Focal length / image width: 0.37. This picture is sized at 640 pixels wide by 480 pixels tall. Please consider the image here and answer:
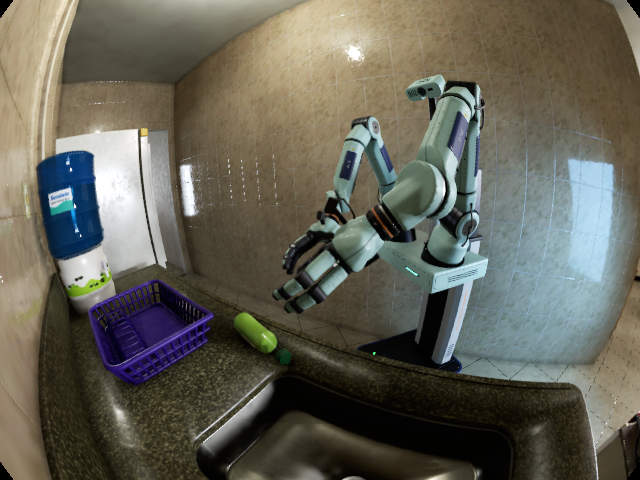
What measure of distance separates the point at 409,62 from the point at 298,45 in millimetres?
901

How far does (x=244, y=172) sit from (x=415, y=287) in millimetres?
1746

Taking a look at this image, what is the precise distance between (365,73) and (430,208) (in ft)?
4.661

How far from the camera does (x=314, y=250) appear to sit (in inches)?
73.51

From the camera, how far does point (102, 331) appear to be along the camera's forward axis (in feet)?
1.439

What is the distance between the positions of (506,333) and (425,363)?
0.715 metres

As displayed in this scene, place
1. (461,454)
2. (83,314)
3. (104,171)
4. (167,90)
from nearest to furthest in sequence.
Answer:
(461,454) → (83,314) → (104,171) → (167,90)

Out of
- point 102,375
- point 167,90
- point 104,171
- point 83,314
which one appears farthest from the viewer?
point 167,90

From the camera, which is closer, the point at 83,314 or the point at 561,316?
the point at 83,314

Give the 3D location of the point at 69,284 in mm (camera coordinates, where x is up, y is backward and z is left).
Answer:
(-167, -504, 938)

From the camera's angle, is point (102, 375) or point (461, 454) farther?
point (102, 375)

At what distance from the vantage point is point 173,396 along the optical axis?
1.118 ft

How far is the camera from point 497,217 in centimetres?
110.7

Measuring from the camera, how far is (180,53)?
5.441ft

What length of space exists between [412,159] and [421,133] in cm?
17.4

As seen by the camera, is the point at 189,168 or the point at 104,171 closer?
the point at 104,171

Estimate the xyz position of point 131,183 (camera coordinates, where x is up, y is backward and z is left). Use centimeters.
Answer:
(32.2, -100.6, 107.3)

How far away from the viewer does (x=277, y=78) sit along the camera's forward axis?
5.205 ft

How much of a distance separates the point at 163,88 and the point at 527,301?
4.477 metres

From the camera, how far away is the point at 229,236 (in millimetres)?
2416

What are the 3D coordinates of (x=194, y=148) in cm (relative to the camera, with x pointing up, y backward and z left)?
(109.7, -239.0, 150.5)

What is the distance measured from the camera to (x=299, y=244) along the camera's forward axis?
70.2cm

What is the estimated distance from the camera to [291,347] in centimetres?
51.8
